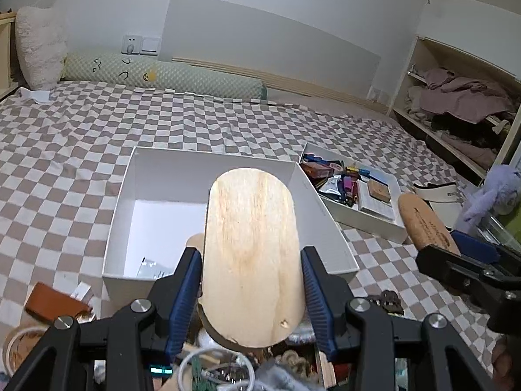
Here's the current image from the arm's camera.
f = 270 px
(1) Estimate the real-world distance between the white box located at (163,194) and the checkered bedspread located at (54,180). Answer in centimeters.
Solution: 24.4 cm.
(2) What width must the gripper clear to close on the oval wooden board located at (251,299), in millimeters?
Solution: 40 mm.
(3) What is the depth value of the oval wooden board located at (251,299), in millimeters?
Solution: 95 mm.
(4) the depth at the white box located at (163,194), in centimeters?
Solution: 49.2 cm.
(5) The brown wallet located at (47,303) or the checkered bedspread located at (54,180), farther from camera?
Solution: The checkered bedspread.
